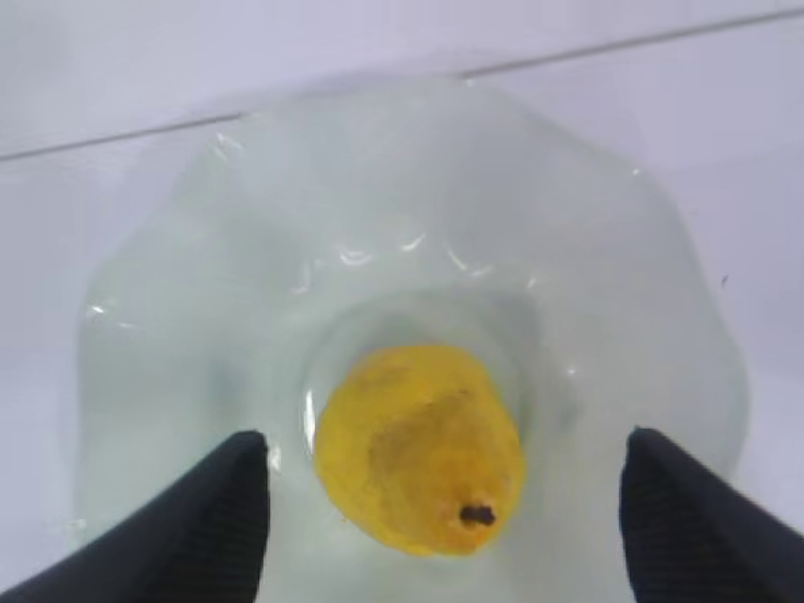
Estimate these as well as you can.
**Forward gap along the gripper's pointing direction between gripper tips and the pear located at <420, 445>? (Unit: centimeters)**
7.0

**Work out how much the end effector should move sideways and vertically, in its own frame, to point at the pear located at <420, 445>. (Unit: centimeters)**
left: 0.6; down: 3.9

